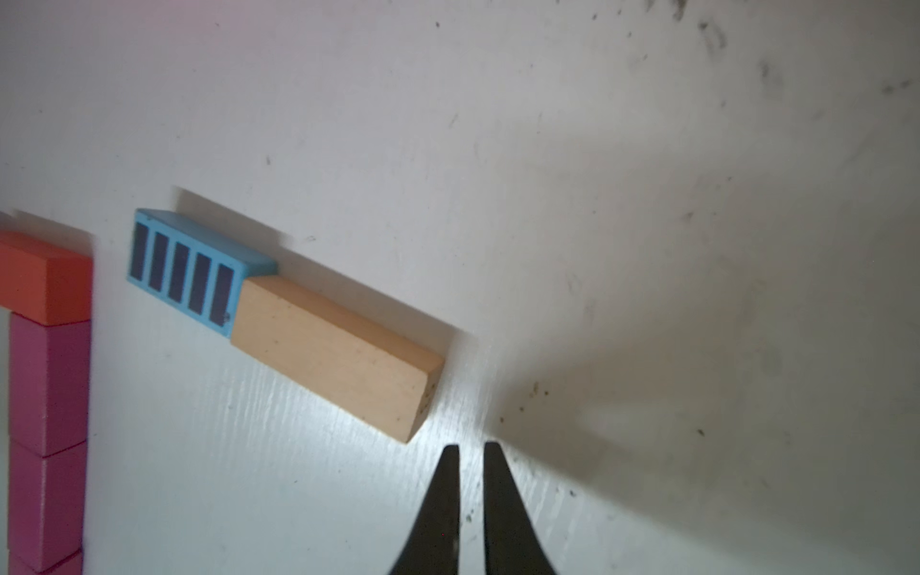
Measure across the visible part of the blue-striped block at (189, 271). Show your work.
Physical size ≈ 3.0 cm
Endpoints: (171, 304), (212, 231)
Size in the image = √((212 − 171)² + (304 − 231)²) = 84 px
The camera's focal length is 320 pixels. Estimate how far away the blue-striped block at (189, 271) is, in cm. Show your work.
Distance from the camera = focal length × physical size / size in the image = 320 × 3.0 / 84 = 11.4 cm
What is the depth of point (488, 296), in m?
0.108
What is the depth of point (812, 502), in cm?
9.1
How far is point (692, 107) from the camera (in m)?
0.090
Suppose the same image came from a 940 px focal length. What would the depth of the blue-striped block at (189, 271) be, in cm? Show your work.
Distance from the camera = focal length × physical size / size in the image = 940 × 3.0 / 84 = 33.6 cm
